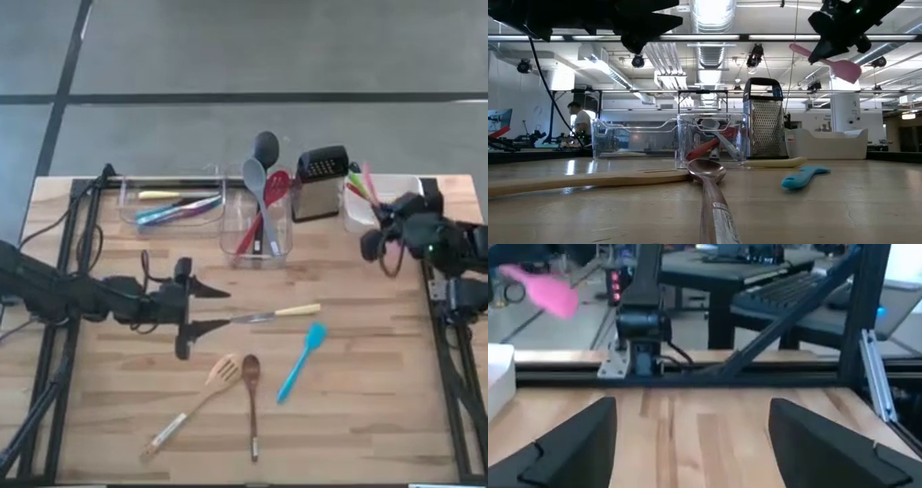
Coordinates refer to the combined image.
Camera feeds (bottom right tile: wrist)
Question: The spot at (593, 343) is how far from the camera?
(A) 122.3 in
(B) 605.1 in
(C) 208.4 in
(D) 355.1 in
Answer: A

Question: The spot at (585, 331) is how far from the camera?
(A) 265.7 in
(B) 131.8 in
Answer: B

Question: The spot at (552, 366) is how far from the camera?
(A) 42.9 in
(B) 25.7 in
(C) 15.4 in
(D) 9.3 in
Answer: B

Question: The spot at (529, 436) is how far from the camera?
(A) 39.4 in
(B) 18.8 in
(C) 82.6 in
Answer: B

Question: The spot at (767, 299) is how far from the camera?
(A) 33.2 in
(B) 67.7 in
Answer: A

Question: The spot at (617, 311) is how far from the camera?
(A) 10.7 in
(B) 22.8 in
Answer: B

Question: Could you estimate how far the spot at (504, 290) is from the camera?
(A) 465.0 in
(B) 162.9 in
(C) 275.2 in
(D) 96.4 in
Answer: B

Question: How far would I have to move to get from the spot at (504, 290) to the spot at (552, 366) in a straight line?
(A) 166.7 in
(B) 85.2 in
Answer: A

